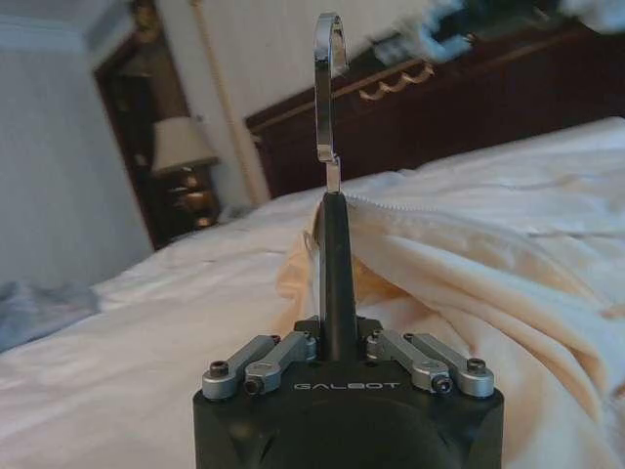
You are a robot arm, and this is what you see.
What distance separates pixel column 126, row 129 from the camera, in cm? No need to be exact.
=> 339 cm
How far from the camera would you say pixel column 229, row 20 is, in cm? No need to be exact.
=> 222 cm
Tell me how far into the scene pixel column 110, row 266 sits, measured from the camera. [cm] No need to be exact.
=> 330 cm
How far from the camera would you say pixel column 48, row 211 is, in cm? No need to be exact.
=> 299 cm
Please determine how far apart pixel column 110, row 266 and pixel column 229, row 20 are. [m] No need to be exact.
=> 2.24 m
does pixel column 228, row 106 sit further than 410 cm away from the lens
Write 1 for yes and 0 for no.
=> 0
